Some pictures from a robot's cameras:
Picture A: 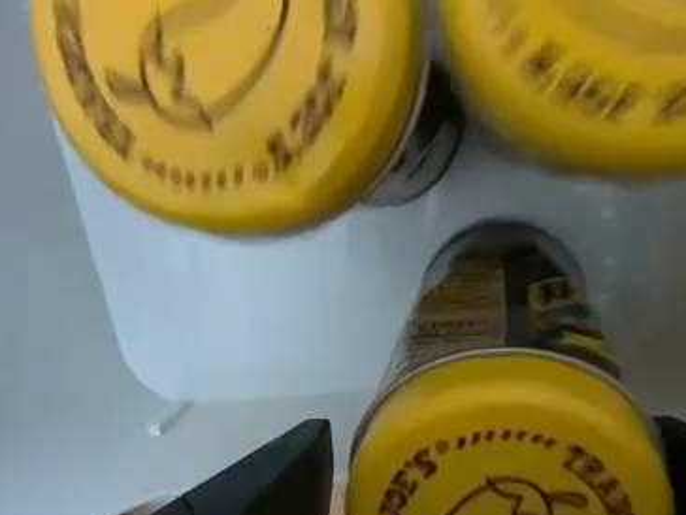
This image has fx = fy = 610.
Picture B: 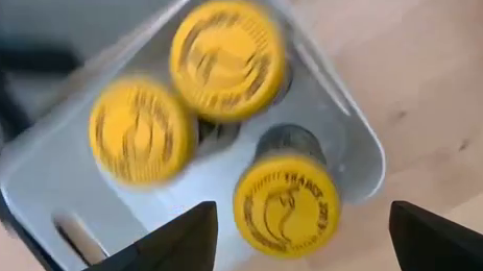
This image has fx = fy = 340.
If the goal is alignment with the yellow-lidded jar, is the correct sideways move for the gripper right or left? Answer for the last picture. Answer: left
